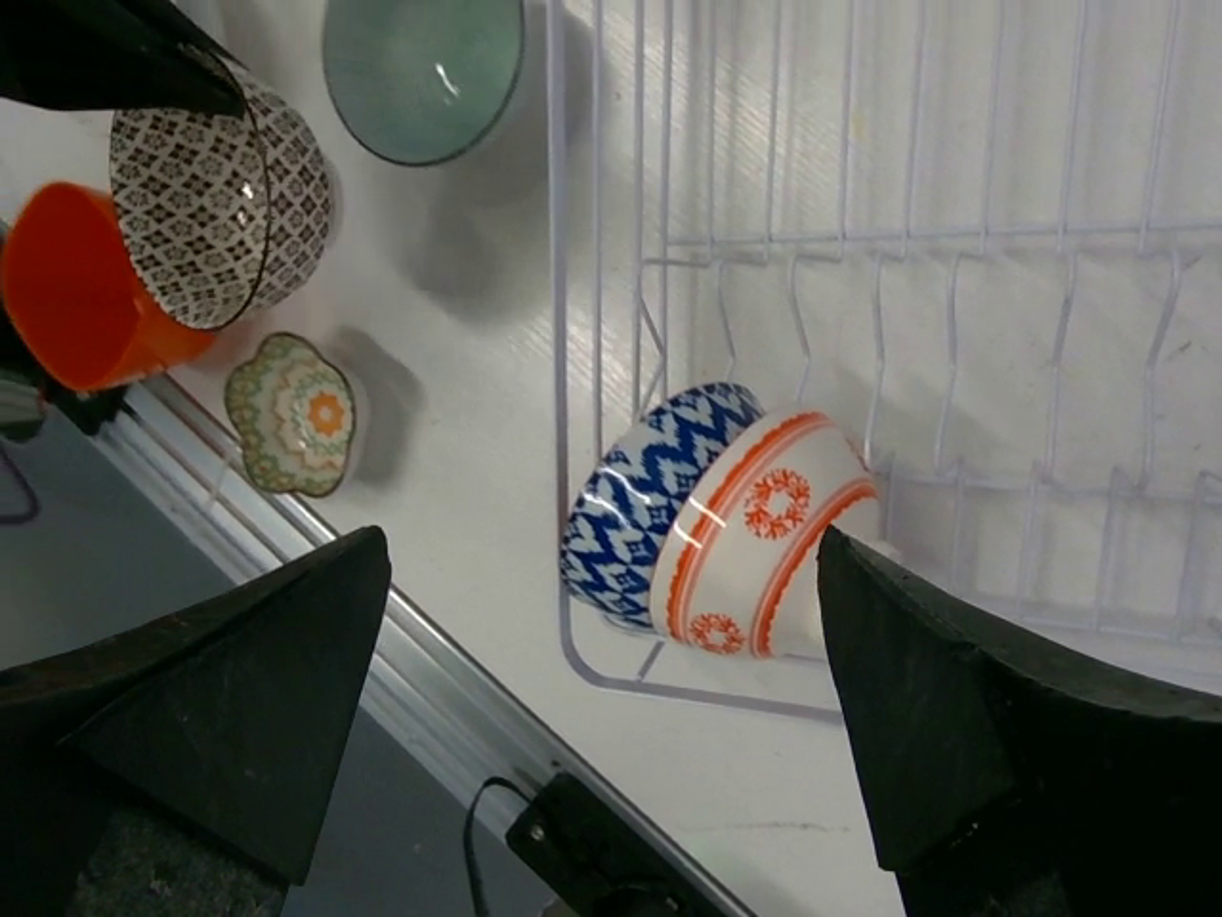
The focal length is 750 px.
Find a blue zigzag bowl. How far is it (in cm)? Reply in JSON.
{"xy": [634, 495], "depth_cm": 27.8}
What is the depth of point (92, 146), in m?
0.509
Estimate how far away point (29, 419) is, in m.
0.573
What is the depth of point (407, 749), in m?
0.506
